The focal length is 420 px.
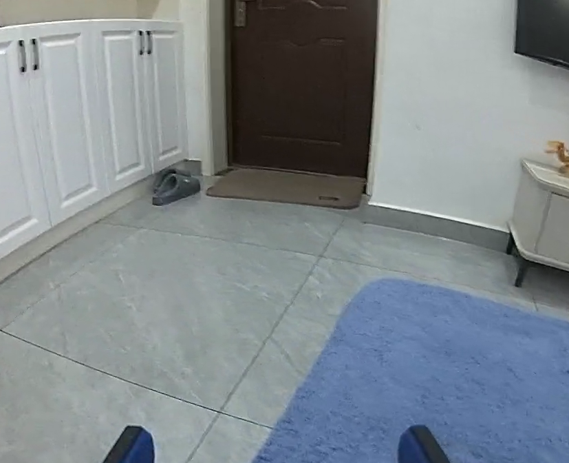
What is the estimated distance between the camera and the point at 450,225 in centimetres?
166.5

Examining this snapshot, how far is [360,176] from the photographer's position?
2.345 m

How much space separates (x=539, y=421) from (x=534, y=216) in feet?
4.027

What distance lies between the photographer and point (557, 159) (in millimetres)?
1335

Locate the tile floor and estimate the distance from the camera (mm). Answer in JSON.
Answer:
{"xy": [77, 351], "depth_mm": 988}

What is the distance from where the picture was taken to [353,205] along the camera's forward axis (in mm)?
1972

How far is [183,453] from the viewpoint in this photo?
2.354 ft

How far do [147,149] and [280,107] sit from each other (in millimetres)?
785

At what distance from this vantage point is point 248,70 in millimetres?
2362

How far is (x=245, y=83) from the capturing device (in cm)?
240.0

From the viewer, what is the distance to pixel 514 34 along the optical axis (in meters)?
1.288

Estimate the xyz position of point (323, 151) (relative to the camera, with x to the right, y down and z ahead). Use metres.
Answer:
(0.217, -0.458, 2.384)

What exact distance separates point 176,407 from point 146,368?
15.6cm

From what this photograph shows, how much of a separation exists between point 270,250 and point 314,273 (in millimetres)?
222

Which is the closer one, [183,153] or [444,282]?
[444,282]

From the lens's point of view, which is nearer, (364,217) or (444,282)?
(444,282)

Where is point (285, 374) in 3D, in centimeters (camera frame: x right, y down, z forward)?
(0.4, 32.9, 94.0)

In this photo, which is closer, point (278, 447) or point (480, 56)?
point (278, 447)
